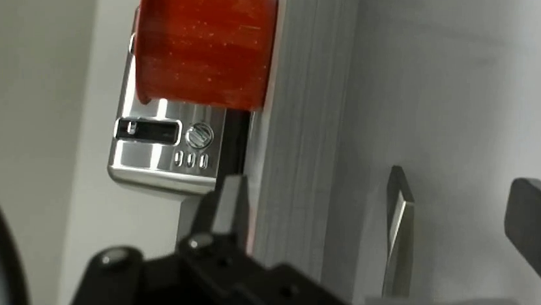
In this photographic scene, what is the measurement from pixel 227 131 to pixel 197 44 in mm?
355

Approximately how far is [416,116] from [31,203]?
31.49 inches

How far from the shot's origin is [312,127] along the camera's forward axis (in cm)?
24.4

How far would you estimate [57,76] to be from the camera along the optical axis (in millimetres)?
877

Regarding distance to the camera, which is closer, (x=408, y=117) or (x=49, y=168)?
(x=408, y=117)

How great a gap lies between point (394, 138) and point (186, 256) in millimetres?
200

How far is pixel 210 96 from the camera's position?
0.996 feet

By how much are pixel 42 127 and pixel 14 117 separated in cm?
5.0

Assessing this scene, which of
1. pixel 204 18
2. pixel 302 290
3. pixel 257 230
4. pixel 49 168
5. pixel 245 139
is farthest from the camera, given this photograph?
pixel 49 168

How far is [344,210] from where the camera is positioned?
0.914 ft

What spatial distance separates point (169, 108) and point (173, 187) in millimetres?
107

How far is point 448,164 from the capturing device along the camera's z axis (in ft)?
0.963

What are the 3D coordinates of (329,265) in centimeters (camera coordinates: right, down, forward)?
(3.4, 6.5, 27.8)

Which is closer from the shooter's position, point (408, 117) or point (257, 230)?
point (257, 230)

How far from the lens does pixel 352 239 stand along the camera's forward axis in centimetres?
28.0

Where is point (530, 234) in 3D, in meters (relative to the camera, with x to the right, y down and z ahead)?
(0.080, 0.025, 0.146)

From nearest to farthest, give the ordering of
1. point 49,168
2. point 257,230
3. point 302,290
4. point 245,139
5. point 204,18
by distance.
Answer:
point 302,290 → point 257,230 → point 204,18 → point 245,139 → point 49,168

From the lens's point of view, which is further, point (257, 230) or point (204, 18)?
point (204, 18)

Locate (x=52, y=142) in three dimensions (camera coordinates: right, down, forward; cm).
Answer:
(-39.7, -2.0, 88.4)

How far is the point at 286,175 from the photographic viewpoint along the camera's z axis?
0.798 ft

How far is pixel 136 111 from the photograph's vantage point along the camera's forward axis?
0.649 meters

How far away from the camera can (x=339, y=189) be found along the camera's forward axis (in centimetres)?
27.7

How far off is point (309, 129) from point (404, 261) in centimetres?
9.1
